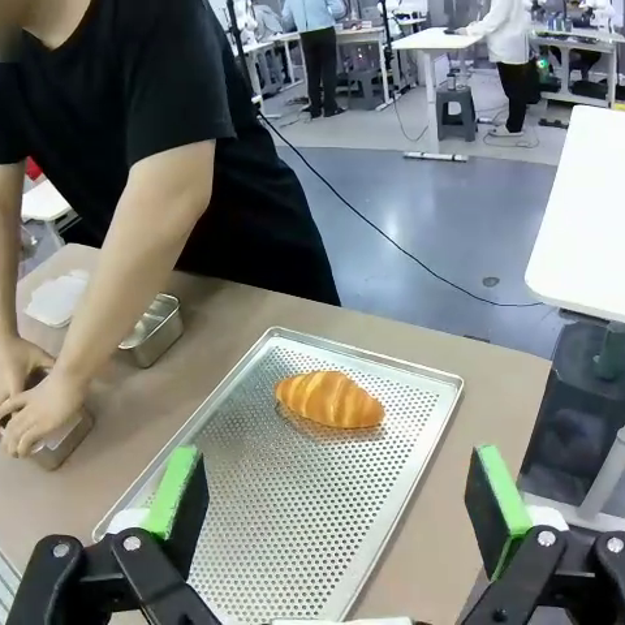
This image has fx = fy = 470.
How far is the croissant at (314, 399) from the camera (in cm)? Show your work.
Physical size ≈ 12.2 cm
Opposite edges: (277, 399), (375, 399)
Apparent size = 375 - 277 = 98 px
Distance from the camera = focal length * physical size / apparent size = 470 * 12.2 / 98 = 58.5 cm
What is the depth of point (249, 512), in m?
0.490
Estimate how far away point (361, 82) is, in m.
4.835
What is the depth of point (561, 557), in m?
0.083
